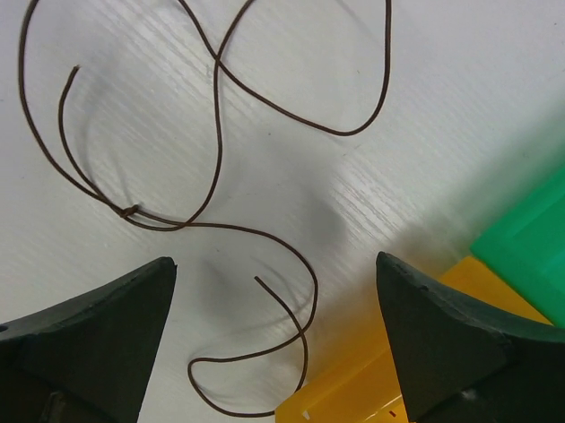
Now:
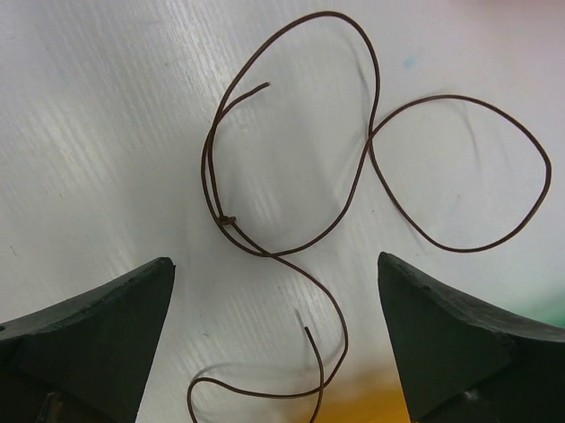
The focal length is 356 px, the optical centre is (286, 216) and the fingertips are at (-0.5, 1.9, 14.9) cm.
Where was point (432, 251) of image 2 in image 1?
[358, 141]
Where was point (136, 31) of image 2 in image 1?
out of view
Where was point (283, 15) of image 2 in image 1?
out of view
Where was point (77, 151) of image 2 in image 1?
out of view
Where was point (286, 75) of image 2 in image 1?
[90, 49]
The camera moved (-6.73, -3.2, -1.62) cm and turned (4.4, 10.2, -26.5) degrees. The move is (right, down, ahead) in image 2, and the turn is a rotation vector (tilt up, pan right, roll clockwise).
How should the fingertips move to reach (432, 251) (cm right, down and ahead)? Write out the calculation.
Same point in image 1: (358, 141)
Lens distortion: small
Corrected for the turn = (358, 141) rotated by (-4.4, -10.2, 26.5) degrees = (314, 194)
Disparity in x = 314 − 432 = -118 px
Pixels from centre = 314 − 286 = 28 px
Depth = (focal length × move right − pixels from centre × move ahead) ÷ disparity = (356 × (-6.73) − 28 × (-1.62)) ÷ (-118) = (-2395.88 − (-45.36)) ÷ (-118) = -2350.52 ÷ (-118) = 19.9 cm
Right of the camera = (x − centre x) × depth ÷ focal length = (432 − 286) × 19.9 ÷ 356 = 8.2 cm
Down from the camera = (y − centre y) × depth ÷ focal length = (251 − 216) × 19.9 ÷ 356 = 2.0 cm
Offset = (right, down, depth) − fingertips = (8.2, 2.0, 19.9) − (-0.5, 1.9, 14.9) = (8.7, 0.1, 5.0) cm
Is that point where the fingertips would close? no
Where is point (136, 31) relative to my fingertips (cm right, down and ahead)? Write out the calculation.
Same point in image 1: out of view, so can't triangulate
Estimated depth ≈ 14.7 cm
Right of the camera ≈ -6.3 cm
Down from the camera ≈ -7.8 cm
Offset = (right, down, depth) − fingertips = (-6.3, -7.8, 14.7) − (-0.5, 1.9, 14.9) = (-5.8, -9.7, -0.2) cm
Is that point where the fingertips would close? no
